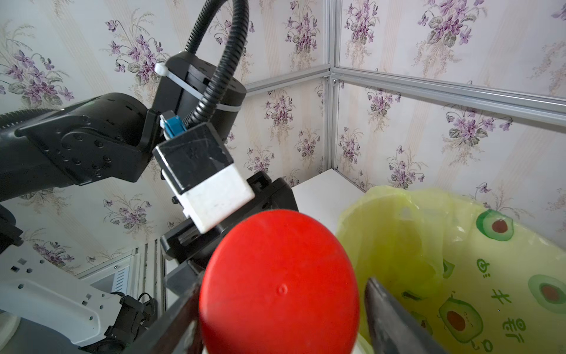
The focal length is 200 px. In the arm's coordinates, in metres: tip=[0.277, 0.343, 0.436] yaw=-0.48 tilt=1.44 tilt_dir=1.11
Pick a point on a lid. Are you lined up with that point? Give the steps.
Lid: at (278, 287)
Where the gripper would land, going straight down: (286, 289)
Gap right in the image ≈ 0.000 m
Gap up in the image ≈ -0.010 m
Image right, in the arm's axes = (cos(yaw), sin(yaw)) = (cos(-0.48), sin(-0.48)) = (0.887, -0.462)
Image up, in the arm's axes = (-sin(yaw), cos(yaw)) = (0.462, 0.887)
Move = gap right * image right + gap up * image up = 0.000 * (0.887, -0.462) + (-0.010) * (0.462, 0.887) = (-0.005, -0.009) m
New position = tip + move = (0.277, 0.343) + (-0.005, -0.009) = (0.272, 0.334) m
Distance to move = sqrt((-0.005)^2 + (-0.009)^2) = 0.010 m
Lined up (within 0.02 m)? 0.010 < 0.02, so yes
